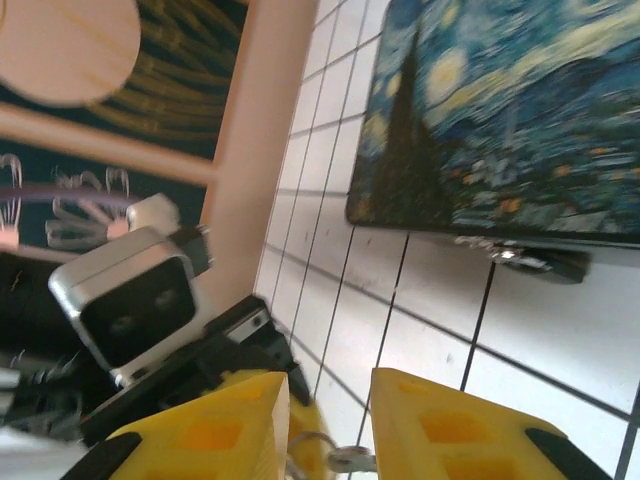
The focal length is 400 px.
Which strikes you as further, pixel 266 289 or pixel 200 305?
pixel 266 289

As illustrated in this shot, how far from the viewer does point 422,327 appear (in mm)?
323

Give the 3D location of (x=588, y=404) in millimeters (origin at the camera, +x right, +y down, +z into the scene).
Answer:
(140, 83, 204)

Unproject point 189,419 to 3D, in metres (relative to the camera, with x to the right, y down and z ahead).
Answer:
(-0.023, 0.031, 0.070)

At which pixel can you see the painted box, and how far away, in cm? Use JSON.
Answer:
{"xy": [519, 120], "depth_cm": 17.1}

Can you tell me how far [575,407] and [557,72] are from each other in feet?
0.557

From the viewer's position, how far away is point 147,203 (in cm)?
17.2

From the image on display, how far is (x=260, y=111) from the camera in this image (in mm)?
758

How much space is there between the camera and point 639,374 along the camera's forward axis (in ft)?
0.613

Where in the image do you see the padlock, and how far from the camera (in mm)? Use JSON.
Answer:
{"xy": [531, 262], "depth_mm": 200}

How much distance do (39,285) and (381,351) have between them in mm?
272

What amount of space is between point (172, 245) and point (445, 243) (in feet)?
0.745

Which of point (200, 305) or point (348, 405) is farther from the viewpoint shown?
point (348, 405)

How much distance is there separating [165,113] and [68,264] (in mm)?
635

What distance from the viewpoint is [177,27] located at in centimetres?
68.8

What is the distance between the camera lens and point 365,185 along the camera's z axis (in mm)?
278

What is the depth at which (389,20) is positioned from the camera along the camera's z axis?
0.957ft

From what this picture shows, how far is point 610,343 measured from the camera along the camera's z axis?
0.200 metres

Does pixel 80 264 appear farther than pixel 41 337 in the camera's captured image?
No
